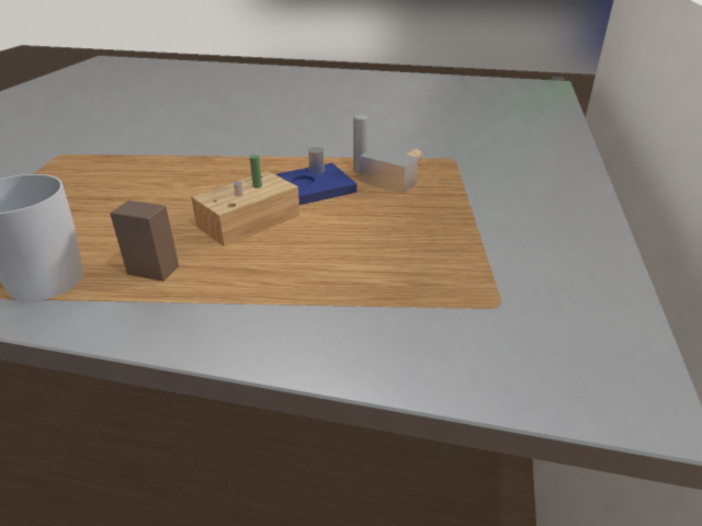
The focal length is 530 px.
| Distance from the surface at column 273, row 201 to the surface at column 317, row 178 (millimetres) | 119 |
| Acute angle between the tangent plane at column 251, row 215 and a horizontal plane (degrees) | 90 |
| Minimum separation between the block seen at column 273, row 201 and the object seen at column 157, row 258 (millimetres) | 58 |
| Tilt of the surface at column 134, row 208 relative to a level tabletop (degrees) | 0 |
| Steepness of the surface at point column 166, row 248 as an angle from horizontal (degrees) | 90 |
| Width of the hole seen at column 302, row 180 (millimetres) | 33 |
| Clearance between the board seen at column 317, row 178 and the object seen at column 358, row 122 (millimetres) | 27 |
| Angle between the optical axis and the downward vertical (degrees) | 57 |
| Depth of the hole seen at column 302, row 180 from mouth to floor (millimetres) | 5 |
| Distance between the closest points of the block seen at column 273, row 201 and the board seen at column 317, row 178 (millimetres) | 16 |
